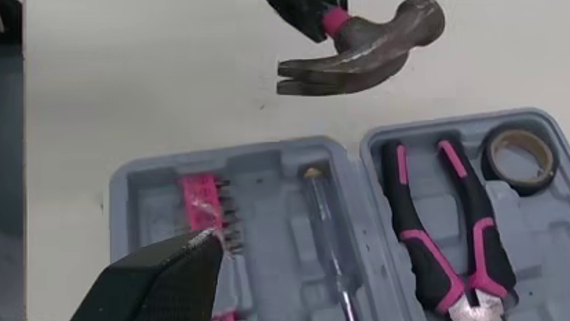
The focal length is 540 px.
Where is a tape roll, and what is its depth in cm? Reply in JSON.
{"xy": [507, 138], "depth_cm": 30.9}
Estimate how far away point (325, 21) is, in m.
0.21
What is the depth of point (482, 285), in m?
0.25
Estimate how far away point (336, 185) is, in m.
0.28
